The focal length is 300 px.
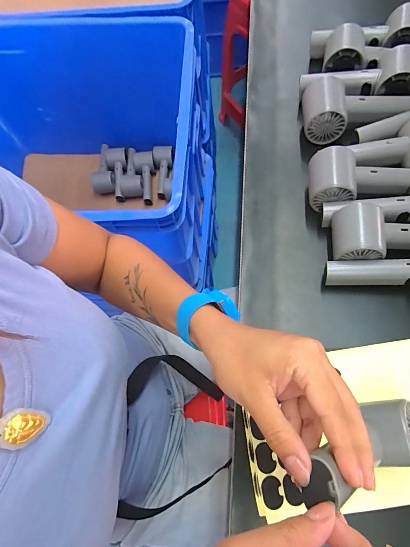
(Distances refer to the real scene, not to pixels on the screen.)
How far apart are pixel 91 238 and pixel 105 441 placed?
198mm

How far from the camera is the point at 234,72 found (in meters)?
1.438

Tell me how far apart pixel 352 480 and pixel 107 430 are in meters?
0.171

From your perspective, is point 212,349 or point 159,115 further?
point 159,115

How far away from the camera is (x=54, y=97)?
2.981ft

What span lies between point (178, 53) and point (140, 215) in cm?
44.8

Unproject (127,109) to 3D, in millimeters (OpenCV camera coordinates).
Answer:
(-197, -424, 906)

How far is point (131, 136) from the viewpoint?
96.5cm

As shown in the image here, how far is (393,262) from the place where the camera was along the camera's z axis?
31.7 cm

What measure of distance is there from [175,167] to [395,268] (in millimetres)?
394

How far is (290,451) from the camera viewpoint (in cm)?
16.0

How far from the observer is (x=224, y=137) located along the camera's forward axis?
5.067ft

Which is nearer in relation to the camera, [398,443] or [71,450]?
[71,450]

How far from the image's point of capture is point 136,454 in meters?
0.352

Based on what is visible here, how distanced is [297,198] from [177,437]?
39.3 cm

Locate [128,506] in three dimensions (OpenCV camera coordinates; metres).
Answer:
(-0.091, 0.282, 0.331)

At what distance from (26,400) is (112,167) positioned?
86.8 centimetres

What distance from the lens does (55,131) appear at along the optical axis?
38.89 inches

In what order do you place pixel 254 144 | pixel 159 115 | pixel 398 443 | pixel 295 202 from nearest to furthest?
pixel 398 443, pixel 295 202, pixel 254 144, pixel 159 115

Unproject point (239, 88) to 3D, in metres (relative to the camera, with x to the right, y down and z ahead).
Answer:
(0.167, -0.800, 1.471)

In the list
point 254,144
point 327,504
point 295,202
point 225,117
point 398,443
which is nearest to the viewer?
point 327,504

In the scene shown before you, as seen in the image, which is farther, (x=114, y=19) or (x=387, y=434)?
(x=114, y=19)

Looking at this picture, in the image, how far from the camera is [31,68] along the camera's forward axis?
2.803 feet
